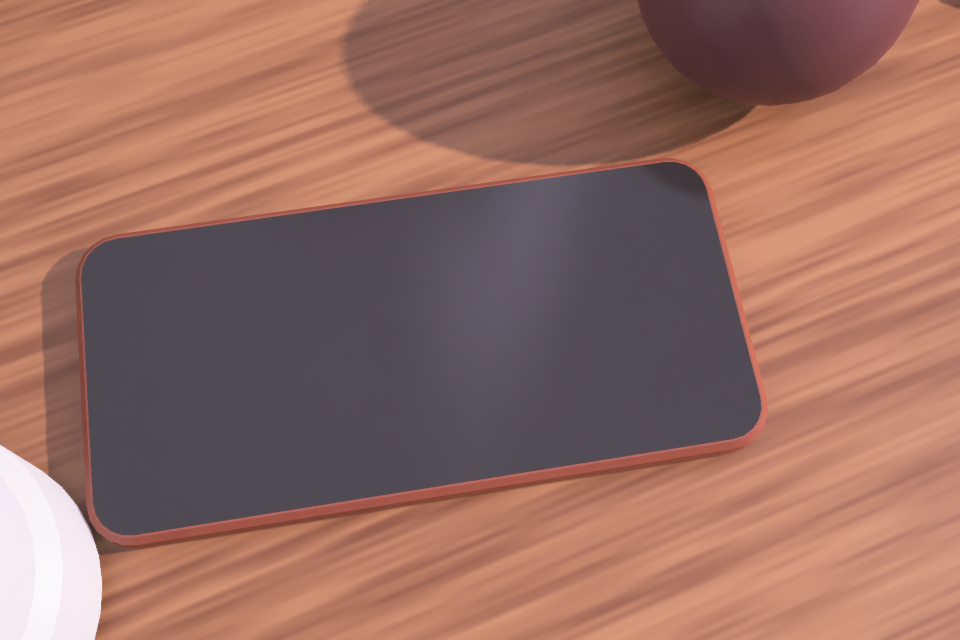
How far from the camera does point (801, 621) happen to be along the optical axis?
10.11 inches

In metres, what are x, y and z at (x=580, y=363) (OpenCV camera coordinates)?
(0.024, 0.010, 0.268)

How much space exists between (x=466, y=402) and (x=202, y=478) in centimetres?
6.3

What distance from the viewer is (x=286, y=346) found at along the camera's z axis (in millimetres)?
268

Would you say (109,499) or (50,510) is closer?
(50,510)

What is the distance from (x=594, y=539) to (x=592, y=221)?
78 mm

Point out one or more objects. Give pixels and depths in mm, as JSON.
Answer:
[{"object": "phone", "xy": [408, 351], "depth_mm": 268}]

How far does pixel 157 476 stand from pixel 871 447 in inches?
6.64

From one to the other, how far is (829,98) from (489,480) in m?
0.141

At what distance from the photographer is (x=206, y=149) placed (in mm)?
294

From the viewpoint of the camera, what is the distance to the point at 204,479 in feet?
0.841

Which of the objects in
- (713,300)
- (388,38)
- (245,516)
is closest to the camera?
(245,516)

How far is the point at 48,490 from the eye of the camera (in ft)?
0.781

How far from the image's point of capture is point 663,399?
0.265 meters

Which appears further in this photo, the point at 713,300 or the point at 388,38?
the point at 388,38

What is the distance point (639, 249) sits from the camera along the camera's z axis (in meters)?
0.278

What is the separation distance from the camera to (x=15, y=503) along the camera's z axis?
0.744 ft

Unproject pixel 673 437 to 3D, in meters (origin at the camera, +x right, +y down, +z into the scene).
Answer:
(0.045, 0.027, 0.262)
